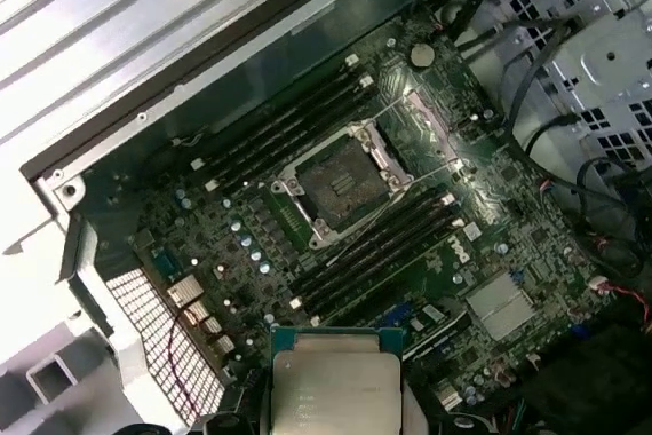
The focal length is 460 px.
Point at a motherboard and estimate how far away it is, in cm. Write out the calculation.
Position in the image: (368, 200)
Edge pixels: (268, 101), (456, 406)
Span in the image = sqrt((456 - 268)^2 + (406 - 101)^2) = 358 px
Actual span ≈ 29.4 cm
Distance = focal length * actual span / span in the image = 460 * 29.4 / 358 = 37.8 cm
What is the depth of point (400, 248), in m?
0.377
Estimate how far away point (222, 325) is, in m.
0.369
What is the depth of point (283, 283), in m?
0.376
